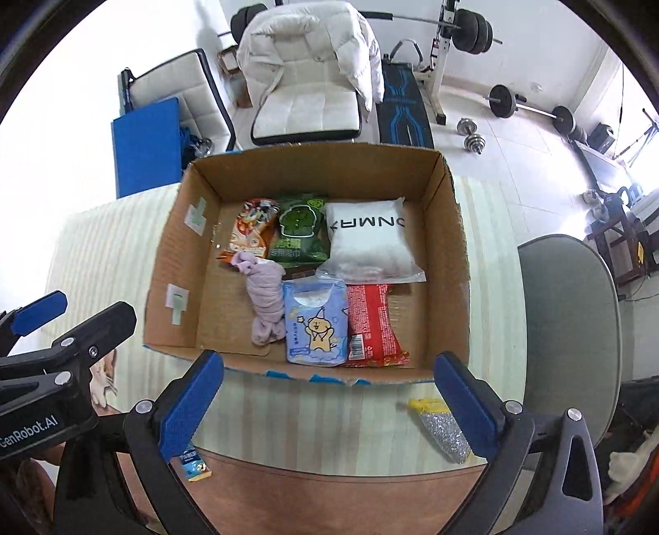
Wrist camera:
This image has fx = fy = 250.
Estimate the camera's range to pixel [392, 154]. roughly 27.6 cm
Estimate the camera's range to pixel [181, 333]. roughly 29.6 cm
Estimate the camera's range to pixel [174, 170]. roughly 75.0 cm
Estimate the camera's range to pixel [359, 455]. roughly 27.5 cm
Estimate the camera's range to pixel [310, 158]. roughly 29.7 cm
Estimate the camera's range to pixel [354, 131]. roughly 82.5 cm
